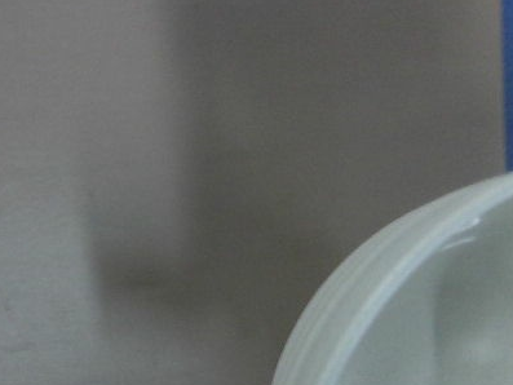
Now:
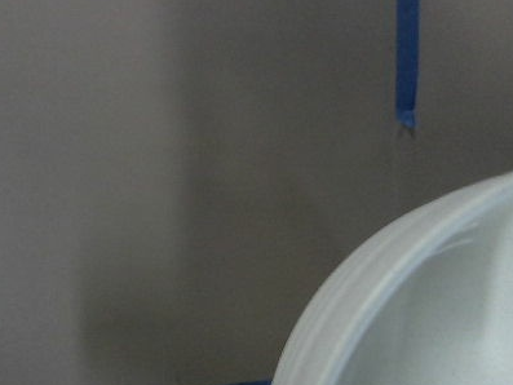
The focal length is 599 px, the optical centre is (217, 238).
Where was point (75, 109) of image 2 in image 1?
out of view
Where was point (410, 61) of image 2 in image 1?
out of view
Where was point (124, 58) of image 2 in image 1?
out of view
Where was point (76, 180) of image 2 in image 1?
out of view
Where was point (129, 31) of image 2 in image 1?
out of view
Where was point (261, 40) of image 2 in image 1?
out of view
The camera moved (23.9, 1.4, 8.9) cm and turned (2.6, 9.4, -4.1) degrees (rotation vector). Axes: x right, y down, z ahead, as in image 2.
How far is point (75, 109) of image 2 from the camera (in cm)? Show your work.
Match in image 1: out of view, so can't triangulate
Estimated depth ≈ 19.8 cm
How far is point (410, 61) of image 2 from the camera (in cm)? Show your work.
Match in image 1: out of view, so can't triangulate
Estimated depth ≈ 23.3 cm
